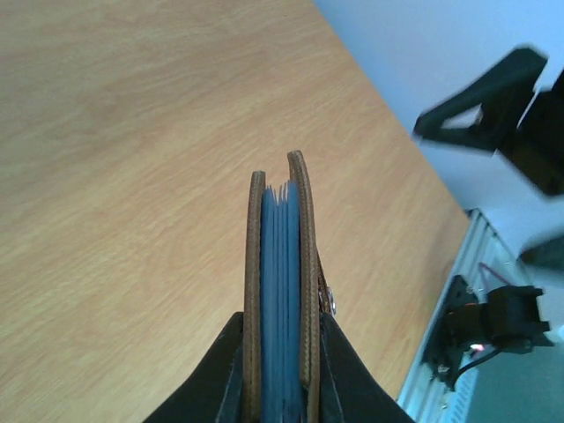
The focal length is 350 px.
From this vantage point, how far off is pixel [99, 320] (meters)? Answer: roughly 0.316 m
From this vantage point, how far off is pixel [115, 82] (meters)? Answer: roughly 0.402 m
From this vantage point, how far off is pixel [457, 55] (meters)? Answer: roughly 0.623 m
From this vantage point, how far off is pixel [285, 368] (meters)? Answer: roughly 0.067 m
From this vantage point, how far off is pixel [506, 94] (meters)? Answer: roughly 0.200 m
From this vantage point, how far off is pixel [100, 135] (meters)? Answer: roughly 0.373 m
